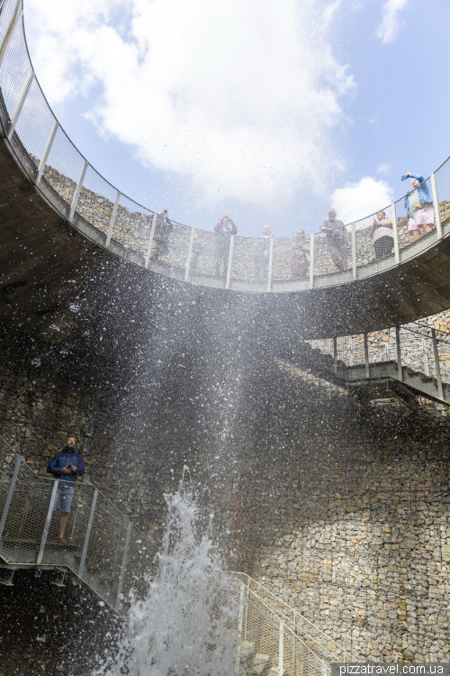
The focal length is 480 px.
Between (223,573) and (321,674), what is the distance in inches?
88.3

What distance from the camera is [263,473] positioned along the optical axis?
10.2 m

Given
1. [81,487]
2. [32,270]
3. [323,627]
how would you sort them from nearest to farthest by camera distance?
1. [81,487]
2. [32,270]
3. [323,627]

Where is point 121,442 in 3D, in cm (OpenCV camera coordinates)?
(-229, 229, 1053)

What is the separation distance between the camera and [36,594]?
7.45 metres

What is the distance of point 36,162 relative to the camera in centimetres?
607

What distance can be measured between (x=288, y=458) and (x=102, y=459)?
3.98m

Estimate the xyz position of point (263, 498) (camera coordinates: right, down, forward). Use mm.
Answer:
(800, 3360, 10000)

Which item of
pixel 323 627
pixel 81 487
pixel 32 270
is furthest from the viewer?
pixel 323 627

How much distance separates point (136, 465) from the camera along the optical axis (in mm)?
10383

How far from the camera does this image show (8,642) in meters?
6.93

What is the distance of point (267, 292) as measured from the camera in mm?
8578

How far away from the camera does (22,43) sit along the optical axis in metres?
5.48

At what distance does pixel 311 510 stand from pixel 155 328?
15.9ft

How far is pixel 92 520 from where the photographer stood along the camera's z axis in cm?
601

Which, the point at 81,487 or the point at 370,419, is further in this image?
the point at 370,419

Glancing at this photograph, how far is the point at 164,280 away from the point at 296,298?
2378 mm

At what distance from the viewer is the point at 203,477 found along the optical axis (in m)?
10.4

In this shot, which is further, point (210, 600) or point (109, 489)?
point (109, 489)

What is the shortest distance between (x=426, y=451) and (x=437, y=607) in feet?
8.32

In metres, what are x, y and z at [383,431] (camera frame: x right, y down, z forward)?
(3.14, 1.84, 9.46)

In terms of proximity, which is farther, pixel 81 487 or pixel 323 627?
pixel 323 627

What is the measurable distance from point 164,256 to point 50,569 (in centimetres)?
501
